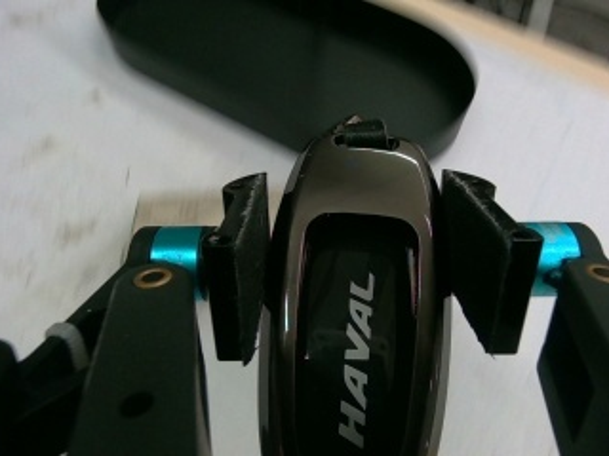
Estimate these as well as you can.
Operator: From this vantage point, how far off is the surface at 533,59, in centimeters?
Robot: The camera is 35 cm from the surface at 533,59.
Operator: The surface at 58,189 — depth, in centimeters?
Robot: I'd estimate 25 cm.
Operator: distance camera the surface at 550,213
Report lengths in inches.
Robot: 10 in.
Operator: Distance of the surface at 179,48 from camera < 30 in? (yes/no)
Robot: yes
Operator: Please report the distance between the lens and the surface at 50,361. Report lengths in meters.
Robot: Around 0.07 m.
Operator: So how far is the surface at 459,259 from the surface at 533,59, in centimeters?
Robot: Best guess: 33 cm.
